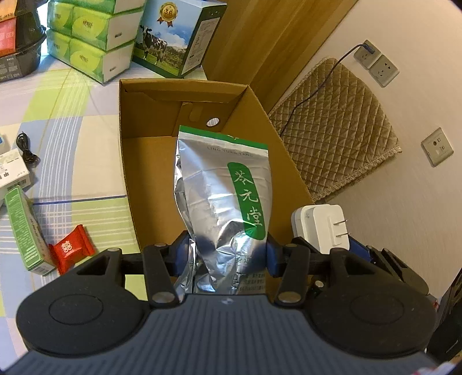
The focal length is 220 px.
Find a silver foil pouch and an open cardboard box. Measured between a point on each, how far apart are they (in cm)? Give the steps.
Silver foil pouch: at (222, 190), depth ≈ 13.3 cm
Open cardboard box: at (144, 161), depth ≈ 34.2 cm
Gap across the image ≈ 14.1 cm
Depth gap = 34.2 − 13.3 = 20.9 cm
Total distance = √(gap across the image² + depth gap²) = √(14.1² + 20.9²) = 25.2 cm
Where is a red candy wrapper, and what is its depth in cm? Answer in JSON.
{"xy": [72, 249], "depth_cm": 21.6}
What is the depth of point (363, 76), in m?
0.556
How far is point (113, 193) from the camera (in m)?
0.299
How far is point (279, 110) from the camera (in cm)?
81.2
